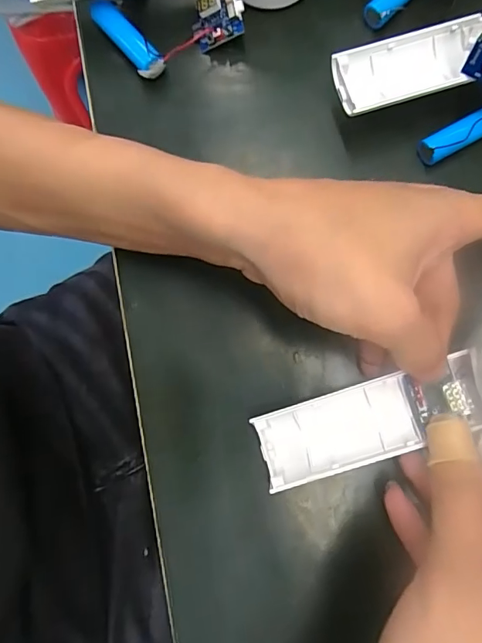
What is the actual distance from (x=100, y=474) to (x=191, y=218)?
0.299 m

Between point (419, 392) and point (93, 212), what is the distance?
160mm

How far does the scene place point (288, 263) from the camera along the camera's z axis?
0.152 meters

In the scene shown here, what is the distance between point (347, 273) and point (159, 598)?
0.357 m

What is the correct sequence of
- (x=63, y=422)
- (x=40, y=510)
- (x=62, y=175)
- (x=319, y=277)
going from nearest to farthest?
(x=319, y=277) < (x=62, y=175) < (x=40, y=510) < (x=63, y=422)

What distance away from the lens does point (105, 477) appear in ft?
1.306

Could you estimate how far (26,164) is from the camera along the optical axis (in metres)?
0.198

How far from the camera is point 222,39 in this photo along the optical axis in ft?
0.815

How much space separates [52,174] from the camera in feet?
0.638

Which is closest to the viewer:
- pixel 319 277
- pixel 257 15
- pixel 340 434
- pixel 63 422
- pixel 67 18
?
pixel 319 277

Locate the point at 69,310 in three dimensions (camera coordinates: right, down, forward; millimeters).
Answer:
(-150, -13, 433)

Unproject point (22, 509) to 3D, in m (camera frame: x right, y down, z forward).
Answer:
(-0.146, 0.126, 0.344)

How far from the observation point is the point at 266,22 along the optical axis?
0.258 metres

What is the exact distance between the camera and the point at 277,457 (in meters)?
0.222

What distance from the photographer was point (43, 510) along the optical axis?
35.5cm

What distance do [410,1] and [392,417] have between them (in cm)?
23.5

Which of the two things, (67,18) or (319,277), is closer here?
(319,277)

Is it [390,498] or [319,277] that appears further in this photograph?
[390,498]

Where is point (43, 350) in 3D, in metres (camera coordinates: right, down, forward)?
(-0.166, 0.022, 0.419)

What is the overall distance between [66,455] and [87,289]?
0.146 meters

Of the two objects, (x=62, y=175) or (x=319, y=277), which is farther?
(x=62, y=175)

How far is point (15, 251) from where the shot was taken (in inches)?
43.18

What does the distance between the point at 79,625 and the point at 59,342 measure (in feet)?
0.697
